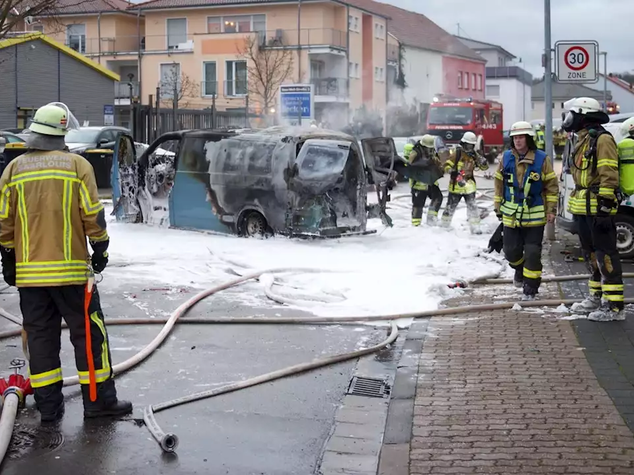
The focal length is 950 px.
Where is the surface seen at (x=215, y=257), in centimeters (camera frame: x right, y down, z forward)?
(-129, 26, 1208)

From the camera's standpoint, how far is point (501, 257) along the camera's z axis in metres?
12.1

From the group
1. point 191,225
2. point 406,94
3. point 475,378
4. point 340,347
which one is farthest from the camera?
point 406,94

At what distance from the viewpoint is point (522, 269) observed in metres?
9.91

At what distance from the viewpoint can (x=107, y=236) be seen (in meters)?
5.62

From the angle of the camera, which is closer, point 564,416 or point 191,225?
point 564,416

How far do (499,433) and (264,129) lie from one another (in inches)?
370

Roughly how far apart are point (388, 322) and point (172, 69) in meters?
45.3

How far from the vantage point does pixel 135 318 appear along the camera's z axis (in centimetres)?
850

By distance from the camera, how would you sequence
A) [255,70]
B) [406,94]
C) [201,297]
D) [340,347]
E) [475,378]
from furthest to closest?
[406,94] → [255,70] → [201,297] → [340,347] → [475,378]

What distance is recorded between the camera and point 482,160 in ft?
55.5

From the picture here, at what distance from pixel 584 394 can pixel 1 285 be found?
21.4 feet

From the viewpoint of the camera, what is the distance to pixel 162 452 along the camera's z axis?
496 centimetres

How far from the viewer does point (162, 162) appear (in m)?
14.7

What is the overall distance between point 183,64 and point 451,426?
48479 mm

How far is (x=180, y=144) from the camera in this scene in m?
14.2

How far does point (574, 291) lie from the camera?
32.4 feet

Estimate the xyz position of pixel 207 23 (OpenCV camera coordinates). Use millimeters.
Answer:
(-6040, -11788, 52372)

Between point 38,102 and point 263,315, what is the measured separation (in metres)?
31.3

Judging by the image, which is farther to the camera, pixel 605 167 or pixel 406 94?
pixel 406 94

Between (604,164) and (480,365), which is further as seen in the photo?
(604,164)

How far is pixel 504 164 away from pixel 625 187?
132cm

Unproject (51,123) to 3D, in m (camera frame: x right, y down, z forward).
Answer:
(-1.53, -0.65, 5.45)
